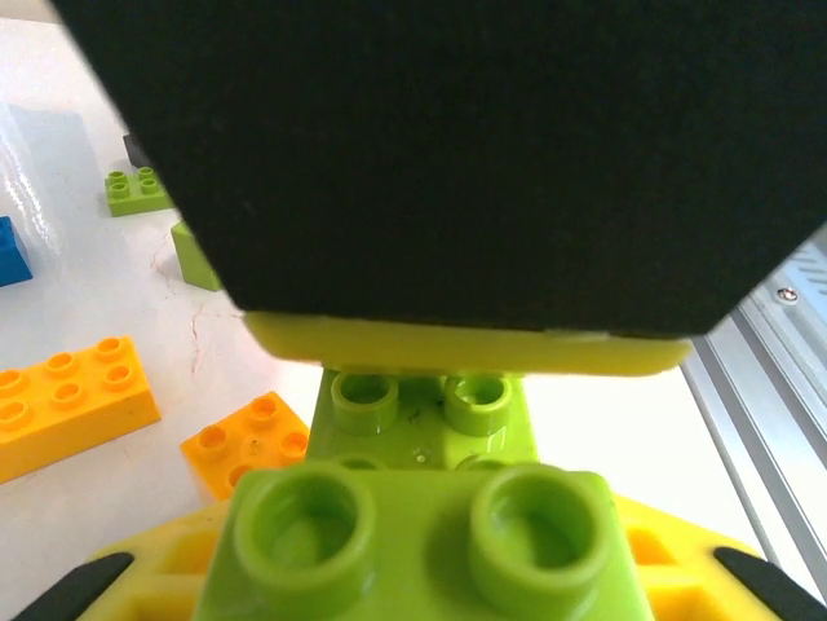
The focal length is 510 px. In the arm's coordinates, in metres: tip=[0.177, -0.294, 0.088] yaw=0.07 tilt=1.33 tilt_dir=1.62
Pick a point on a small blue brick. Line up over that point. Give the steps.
Small blue brick: at (16, 271)
Where the gripper would land: (422, 499)
Gap right in the image ≈ -0.188 m
Gap up in the image ≈ 0.146 m
Image right, in the arm's axes = (cos(yaw), sin(yaw)) = (cos(0.07), sin(0.07)) = (0.998, 0.070)
Image up, in the arm's axes = (-sin(yaw), cos(yaw)) = (-0.070, 0.998)
Move = gap right × image right + gap up × image up = -0.188 × (0.998, 0.070) + 0.146 × (-0.070, 0.998) = (-0.198, 0.133) m
Goal = tip + move = (0.177, -0.294) + (-0.198, 0.133) = (-0.021, -0.161) m
Length of the move = √((-0.198)² + 0.133²) = 0.239 m
Lined up already (within 0.02 m)? 0.239 ≥ 0.02, so no
